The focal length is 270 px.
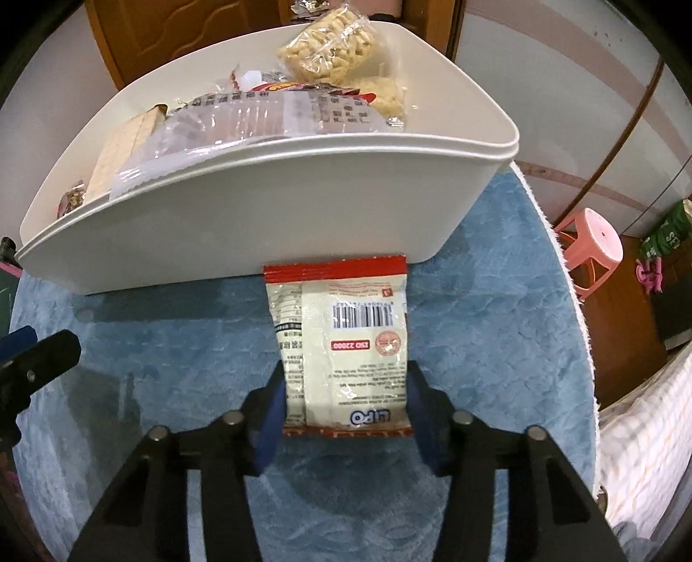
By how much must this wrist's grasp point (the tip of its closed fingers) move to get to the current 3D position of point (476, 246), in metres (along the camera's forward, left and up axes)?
(0.014, -0.077, 0.067)

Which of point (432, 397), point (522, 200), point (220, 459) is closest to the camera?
point (220, 459)

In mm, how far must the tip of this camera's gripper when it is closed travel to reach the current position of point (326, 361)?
25

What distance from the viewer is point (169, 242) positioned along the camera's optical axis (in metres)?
0.097

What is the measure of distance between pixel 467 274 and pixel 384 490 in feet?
0.394

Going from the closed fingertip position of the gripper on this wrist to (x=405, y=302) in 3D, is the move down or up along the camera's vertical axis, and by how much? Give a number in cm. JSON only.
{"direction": "up", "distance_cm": 3.4}

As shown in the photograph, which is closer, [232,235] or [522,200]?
[232,235]

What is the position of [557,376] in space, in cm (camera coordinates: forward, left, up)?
(11.2, -12.3, -4.6)

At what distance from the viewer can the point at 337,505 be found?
0.310 feet

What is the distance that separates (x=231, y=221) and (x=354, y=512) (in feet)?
0.450

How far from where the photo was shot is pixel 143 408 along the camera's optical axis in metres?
0.109

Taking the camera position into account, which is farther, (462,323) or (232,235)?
(462,323)

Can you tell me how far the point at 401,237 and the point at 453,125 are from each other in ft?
0.240

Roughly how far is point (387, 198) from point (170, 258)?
0.106 metres

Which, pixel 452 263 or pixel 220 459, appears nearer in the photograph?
pixel 220 459

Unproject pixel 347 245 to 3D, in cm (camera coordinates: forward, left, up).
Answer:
(11.7, -0.1, 2.3)

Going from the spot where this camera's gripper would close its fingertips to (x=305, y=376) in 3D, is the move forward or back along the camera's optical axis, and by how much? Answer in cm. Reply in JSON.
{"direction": "back", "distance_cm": 2.2}

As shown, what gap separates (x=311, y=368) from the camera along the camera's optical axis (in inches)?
4.24

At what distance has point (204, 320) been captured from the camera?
12.9 cm

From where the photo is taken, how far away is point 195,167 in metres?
0.062

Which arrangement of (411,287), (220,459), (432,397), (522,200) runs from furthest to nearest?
(522,200) > (411,287) > (432,397) > (220,459)

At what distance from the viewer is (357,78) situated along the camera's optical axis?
0.172m

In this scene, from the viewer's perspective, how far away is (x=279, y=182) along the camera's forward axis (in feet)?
0.244

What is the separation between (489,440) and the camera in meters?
0.063

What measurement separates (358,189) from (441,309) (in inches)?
3.04

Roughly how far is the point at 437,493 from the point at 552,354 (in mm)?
100

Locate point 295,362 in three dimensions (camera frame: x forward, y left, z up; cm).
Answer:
(10.9, 2.2, -2.8)
